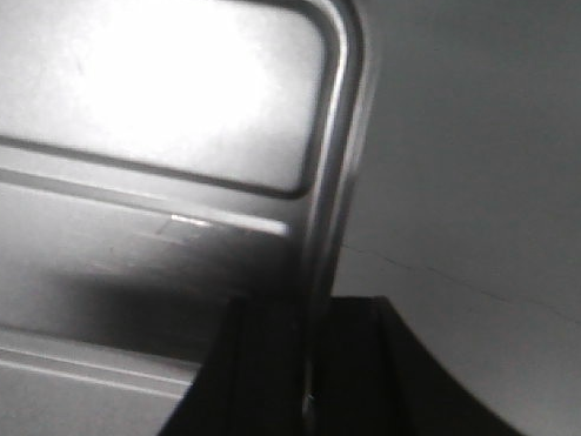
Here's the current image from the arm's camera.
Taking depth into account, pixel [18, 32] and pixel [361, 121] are 7.0 cm apart.
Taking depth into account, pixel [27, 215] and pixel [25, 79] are 2.9 cm apart.
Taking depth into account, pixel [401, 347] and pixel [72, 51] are 8.4 cm apart.
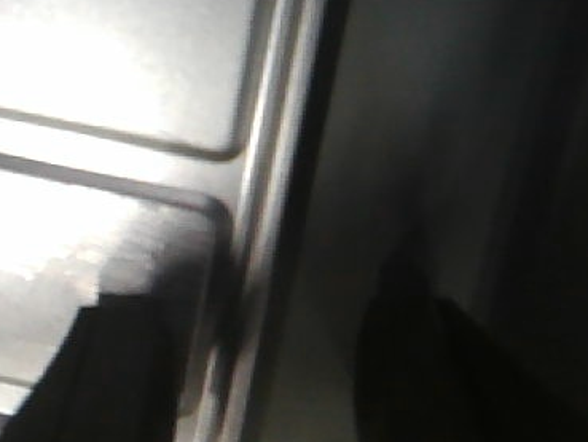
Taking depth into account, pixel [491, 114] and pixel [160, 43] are 4.9 cm apart.
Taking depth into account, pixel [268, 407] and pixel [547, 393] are 5.3 cm apart.
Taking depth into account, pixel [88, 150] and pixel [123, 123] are 0.7 cm apart.
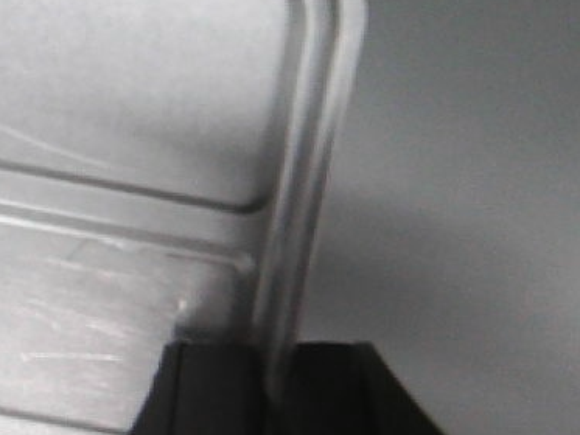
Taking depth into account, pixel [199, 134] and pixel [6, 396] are 5.7 cm apart.
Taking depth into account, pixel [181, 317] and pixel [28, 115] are 4.0 cm apart.
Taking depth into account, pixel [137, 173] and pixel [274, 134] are 2.2 cm apart.
